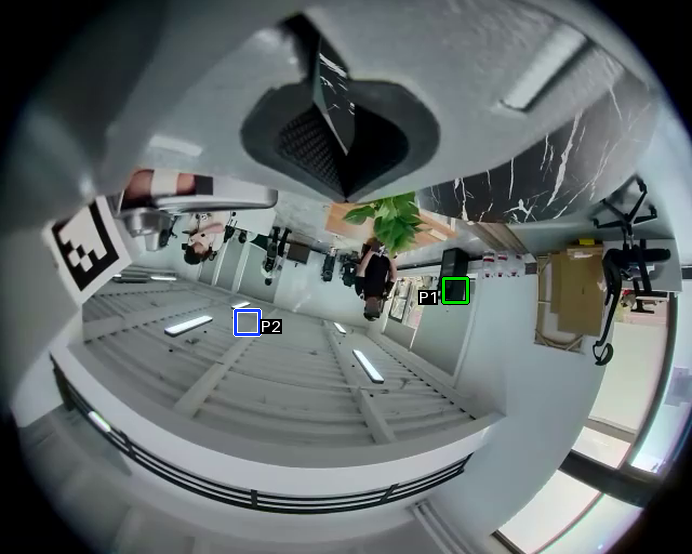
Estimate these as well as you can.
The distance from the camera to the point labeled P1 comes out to 287 centimeters.
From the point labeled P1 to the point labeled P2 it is 520 centimeters.
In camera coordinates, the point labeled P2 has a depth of 410 centimeters.
